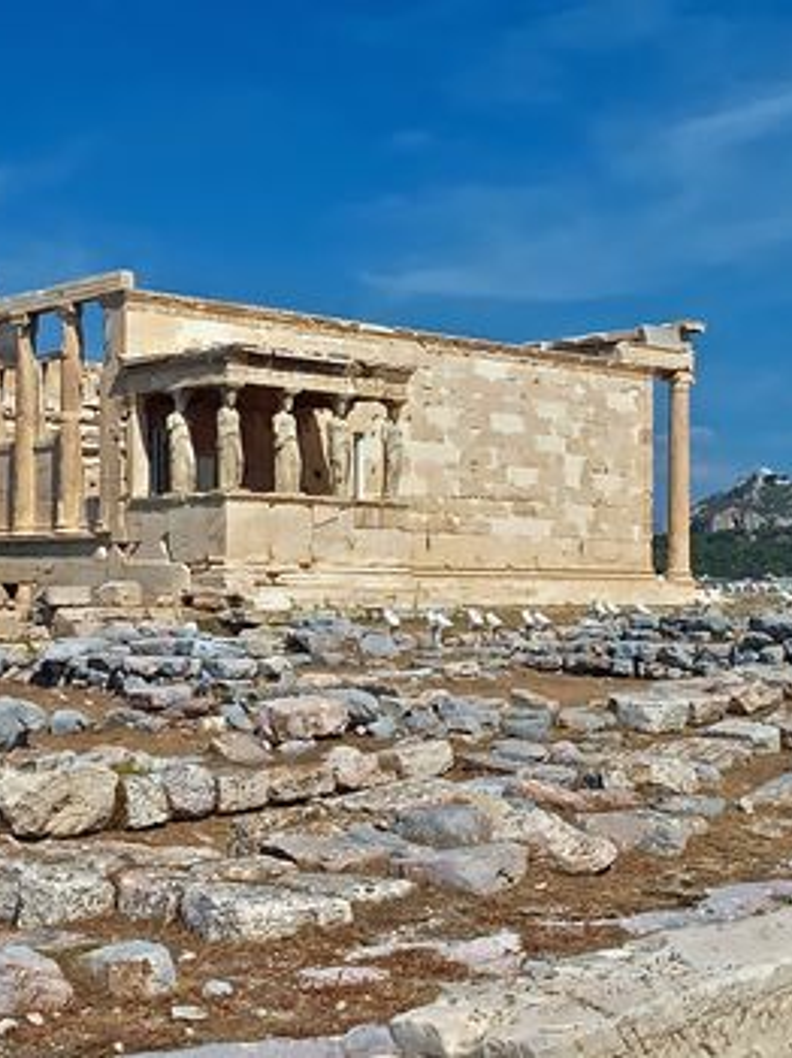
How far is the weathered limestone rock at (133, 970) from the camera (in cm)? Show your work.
Edges: (79, 967), (177, 967)
True size ≈ 37.0 cm
Apparent size = 177 - 79 = 98 px
Focal length ≈ 1620 px
Distance = focal length × true size / apparent size = 1620 × 37.0 / 98 = 611.6 cm
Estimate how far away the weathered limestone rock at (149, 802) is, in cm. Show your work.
Edges: (146, 774), (146, 829)
True size ≈ 30.2 cm
Apparent size = 829 - 774 = 55 px
Distance = focal length × true size / apparent size = 1620 × 30.2 / 55 = 889.5 cm
